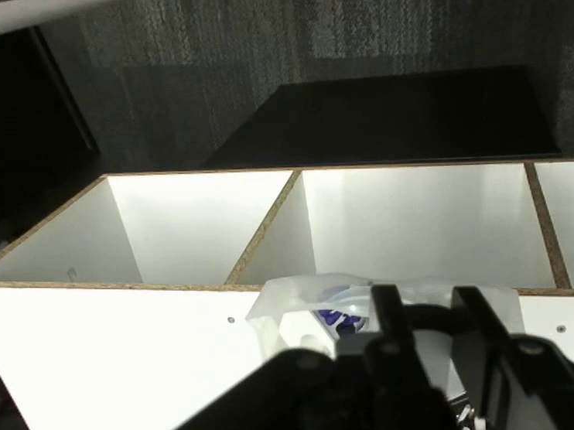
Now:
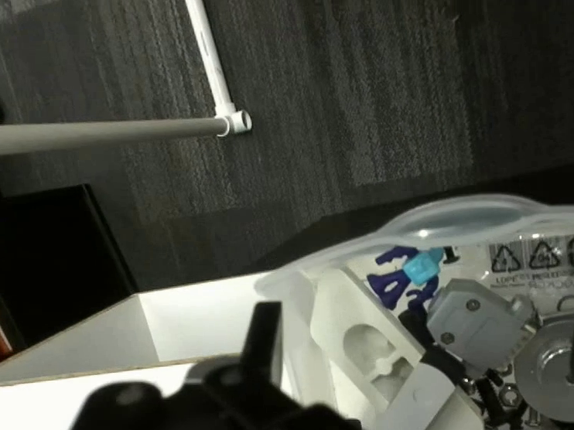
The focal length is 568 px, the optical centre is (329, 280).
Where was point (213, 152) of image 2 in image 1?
[170, 1]
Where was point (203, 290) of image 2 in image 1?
[170, 181]
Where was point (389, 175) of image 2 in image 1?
[349, 52]
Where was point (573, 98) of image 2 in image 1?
out of view
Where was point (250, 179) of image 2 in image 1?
[208, 36]
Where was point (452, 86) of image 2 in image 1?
out of view
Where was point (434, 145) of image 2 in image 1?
[395, 27]
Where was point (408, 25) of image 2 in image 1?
out of view
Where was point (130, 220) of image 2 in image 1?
[80, 62]
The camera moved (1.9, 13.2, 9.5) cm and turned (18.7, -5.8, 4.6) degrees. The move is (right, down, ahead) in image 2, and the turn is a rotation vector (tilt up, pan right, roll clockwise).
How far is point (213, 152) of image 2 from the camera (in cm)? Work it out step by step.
Match in image 1: (170, 1)
Lens distortion: small
Without the rotation = (170, 1) rotated by (-18.7, 5.8, -4.6) degrees = (230, 219)
Disparity in y = 219 - 152 = 67 px
Pixels from centre = 219 - 280 = -61 px
Depth = (focal length * move down - pixels from centre * move ahead) / disparity = (568 * 13.2 - (-61) * 9.5) / 67 = (7497.6 - (-579.5)) / 67 = 8077.1 / 67 = 120.6 cm
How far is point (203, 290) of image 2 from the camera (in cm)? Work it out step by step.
Match in image 1: (170, 181)
Lens distortion: small
Without the rotation = (170, 181) rotated by (-18.7, 5.8, -4.6) degrees = (231, 379)
Disparity in y = 379 - 290 = 89 px
Pixels from centre = 379 - 280 = 99 px
Depth = (focal length * move down - pixels from centre * move ahead) / disparity = (568 * 13.2 - 99 * 9.5) / 89 = (7497.6 - 940.5) / 89 = 6557.1 / 89 = 73.7 cm
